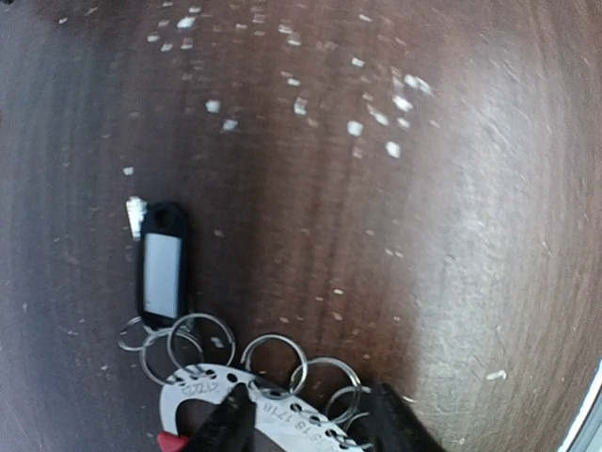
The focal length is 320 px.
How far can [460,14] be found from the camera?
0.266ft

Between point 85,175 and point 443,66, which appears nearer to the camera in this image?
point 443,66

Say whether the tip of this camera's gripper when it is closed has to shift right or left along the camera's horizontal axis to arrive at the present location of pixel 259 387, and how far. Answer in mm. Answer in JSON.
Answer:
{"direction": "left", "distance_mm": 19}

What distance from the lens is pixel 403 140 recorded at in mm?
90

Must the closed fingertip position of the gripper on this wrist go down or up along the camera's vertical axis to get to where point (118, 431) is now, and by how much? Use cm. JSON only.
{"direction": "down", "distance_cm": 5.1}

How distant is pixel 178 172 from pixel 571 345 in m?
0.158

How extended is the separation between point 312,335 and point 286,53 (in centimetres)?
9.3

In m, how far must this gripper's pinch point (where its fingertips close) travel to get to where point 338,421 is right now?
0.017

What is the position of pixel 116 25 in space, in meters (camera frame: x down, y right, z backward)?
(-0.093, -0.086, -0.101)

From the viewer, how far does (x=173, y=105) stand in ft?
0.328

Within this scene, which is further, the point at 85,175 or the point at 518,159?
the point at 85,175

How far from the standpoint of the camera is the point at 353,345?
9.9 centimetres

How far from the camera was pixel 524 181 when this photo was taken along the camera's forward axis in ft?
0.278

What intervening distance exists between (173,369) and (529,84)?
0.168 meters

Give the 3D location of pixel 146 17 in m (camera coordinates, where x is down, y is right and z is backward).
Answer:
(-0.091, -0.068, -0.098)

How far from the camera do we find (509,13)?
0.078 meters

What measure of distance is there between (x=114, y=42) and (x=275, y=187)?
101 mm

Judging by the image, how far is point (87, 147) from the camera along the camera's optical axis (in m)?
0.108

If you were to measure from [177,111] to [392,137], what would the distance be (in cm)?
7.4

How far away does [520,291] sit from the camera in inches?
3.48

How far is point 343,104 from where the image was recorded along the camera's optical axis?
3.59 inches

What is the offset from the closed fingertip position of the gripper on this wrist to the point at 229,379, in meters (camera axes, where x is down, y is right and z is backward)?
(0.000, -0.030, -0.011)

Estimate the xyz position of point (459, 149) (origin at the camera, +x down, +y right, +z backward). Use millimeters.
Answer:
(-26, 46, -87)
